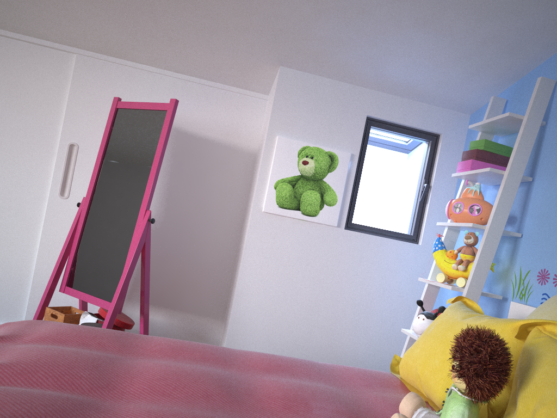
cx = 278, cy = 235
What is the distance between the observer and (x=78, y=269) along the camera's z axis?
2.64 metres

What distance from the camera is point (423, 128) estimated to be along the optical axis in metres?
2.91

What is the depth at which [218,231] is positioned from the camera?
310 cm

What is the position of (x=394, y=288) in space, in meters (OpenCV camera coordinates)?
(0.70, 0.32, 2.92)

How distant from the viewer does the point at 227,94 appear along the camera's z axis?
3.07 metres

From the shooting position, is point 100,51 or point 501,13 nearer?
point 501,13

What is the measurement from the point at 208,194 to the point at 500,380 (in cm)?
227

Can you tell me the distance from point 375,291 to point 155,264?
1379mm

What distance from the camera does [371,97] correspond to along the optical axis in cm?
285

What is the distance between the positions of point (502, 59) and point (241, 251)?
172cm

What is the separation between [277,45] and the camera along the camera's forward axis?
2576mm

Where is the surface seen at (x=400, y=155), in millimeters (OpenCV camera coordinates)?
(747, -492, 2960)

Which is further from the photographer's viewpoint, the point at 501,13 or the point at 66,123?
the point at 66,123

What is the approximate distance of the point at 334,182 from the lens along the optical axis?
2.82 m

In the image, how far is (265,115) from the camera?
3037mm

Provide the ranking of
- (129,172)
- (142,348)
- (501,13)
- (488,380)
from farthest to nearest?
(129,172), (501,13), (142,348), (488,380)

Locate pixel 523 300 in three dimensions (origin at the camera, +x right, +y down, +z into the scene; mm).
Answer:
(1111, 296, 2189)

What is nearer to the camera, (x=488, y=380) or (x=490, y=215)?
(x=488, y=380)

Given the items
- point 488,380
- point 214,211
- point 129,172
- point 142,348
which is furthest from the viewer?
point 214,211

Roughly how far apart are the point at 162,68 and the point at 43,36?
69 centimetres

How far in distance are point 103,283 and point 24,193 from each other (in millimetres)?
891

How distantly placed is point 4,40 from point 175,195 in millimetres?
1347

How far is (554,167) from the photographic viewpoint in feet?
7.07
